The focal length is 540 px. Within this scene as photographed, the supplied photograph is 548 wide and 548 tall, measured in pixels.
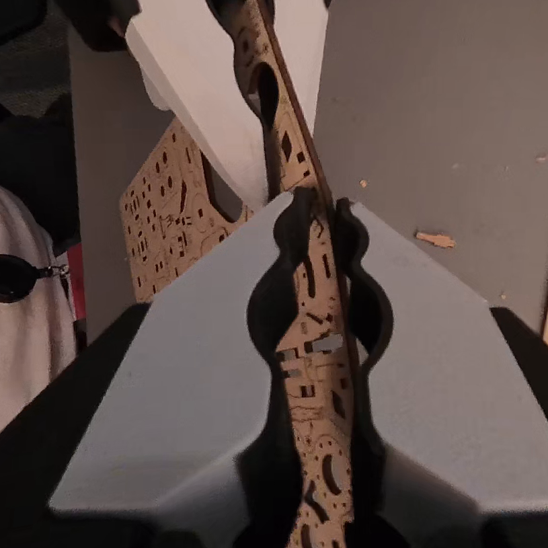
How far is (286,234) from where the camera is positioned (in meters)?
0.120

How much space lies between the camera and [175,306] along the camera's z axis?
9.8cm

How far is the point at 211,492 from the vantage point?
0.069m

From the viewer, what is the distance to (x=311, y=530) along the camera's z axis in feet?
0.560

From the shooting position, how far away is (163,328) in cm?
9.3

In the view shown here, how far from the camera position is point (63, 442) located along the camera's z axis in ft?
0.250

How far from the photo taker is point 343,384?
13.8 cm

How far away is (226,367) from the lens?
0.278 ft
